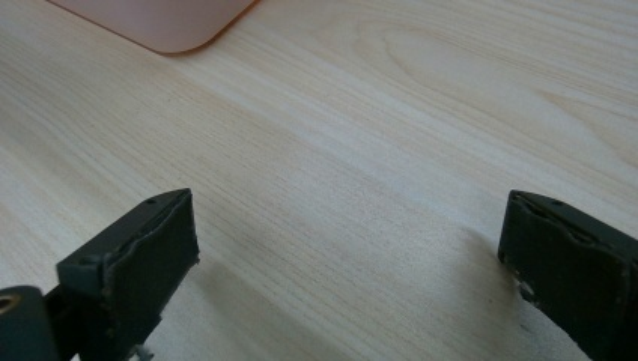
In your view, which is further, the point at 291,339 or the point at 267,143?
the point at 267,143

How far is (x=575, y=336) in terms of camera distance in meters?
0.065

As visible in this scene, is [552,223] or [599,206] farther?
[599,206]

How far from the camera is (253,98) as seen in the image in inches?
5.33

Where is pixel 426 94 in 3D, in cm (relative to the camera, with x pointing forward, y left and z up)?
(13.2, -4.4, 3.5)

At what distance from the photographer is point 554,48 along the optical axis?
0.460 ft

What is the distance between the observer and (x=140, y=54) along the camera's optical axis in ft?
0.500

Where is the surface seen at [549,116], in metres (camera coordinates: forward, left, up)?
(0.123, -0.088, 0.024)

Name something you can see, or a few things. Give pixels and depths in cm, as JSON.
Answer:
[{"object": "pink box", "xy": [166, 23], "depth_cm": 16.2}]

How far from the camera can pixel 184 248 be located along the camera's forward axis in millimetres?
79

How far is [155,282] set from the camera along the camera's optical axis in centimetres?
6.8

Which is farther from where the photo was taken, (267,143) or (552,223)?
(267,143)

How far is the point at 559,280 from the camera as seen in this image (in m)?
0.068

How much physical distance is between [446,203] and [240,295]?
0.072 m

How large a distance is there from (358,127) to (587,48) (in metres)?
0.107

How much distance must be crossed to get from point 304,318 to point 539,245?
63mm

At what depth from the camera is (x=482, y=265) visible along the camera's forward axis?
99mm
